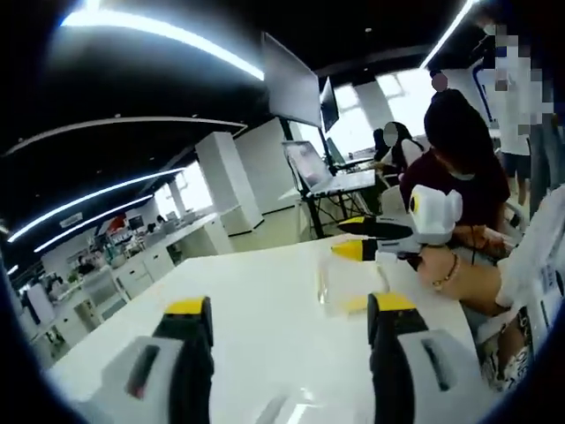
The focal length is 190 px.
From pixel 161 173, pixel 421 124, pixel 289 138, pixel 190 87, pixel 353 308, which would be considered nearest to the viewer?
pixel 353 308

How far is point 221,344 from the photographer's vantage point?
0.297 meters

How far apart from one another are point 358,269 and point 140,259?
260.3cm

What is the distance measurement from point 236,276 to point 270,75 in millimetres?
698

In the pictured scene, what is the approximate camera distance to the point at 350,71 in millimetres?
3586

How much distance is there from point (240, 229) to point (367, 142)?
391.2 centimetres

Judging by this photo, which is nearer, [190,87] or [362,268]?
[362,268]

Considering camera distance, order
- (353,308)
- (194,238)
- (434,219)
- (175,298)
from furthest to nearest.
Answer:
(194,238) → (175,298) → (353,308) → (434,219)

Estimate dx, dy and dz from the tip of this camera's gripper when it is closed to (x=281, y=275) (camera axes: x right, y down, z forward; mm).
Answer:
(-15, 132, 389)

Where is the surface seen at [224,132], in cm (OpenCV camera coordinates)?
(-167.0, -212.4, 446.6)

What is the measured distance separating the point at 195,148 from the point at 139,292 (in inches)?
161.64

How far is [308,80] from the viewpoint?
0.833 meters

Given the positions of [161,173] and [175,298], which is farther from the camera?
[161,173]

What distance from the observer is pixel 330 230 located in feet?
8.811

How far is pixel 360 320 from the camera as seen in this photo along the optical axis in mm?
260

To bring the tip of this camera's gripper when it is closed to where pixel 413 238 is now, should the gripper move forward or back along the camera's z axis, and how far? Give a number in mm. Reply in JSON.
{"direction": "forward", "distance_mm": 95}

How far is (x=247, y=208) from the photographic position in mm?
4555

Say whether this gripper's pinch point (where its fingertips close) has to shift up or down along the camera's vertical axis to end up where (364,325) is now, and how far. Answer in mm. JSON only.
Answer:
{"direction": "down", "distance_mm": 136}

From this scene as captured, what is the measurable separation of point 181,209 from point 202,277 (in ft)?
18.372

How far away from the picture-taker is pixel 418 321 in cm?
6.1

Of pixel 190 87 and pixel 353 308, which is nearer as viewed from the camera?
pixel 353 308

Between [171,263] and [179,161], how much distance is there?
12.453 feet

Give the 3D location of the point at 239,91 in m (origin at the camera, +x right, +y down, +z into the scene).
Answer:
(-0.888, -2.247, 2.881)

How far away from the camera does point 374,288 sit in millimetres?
319

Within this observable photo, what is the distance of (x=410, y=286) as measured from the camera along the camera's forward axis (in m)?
0.273

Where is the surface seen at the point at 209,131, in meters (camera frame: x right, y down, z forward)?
(-1.942, -2.013, 4.073)

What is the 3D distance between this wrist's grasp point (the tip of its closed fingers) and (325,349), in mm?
205
